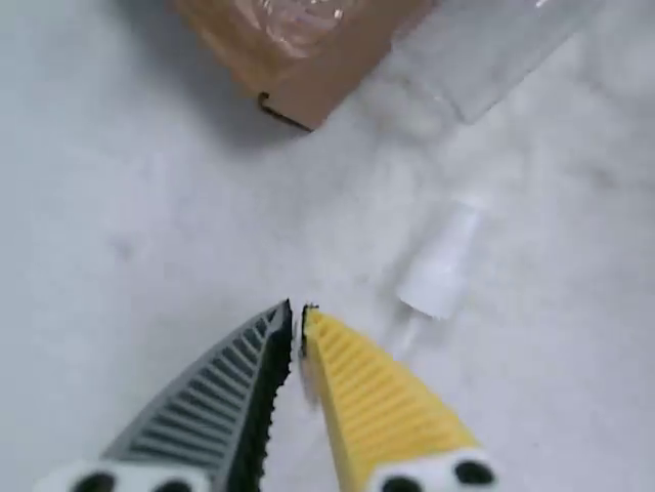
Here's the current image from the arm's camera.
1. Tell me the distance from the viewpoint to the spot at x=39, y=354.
Depth: 10.1 inches.
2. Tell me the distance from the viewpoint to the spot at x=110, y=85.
Depth: 9.2 inches.
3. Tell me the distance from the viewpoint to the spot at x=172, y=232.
Depth: 8.8 inches.
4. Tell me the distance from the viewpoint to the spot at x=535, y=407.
Depth: 6.9 inches.
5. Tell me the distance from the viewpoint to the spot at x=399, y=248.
Depth: 7.4 inches.
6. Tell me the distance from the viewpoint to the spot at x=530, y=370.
Depth: 6.9 inches.
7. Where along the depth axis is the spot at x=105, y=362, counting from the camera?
That's 9.5 inches.
